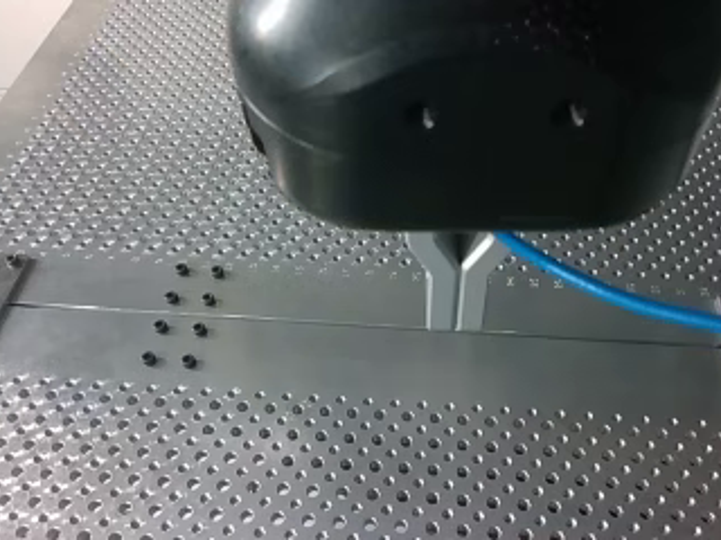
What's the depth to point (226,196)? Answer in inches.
25.5 inches
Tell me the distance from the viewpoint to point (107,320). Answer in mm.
555 millimetres
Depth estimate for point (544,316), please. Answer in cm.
54.3 centimetres
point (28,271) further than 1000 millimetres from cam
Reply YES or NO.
NO
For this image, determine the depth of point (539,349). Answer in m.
0.522 metres
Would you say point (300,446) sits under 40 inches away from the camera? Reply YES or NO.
YES
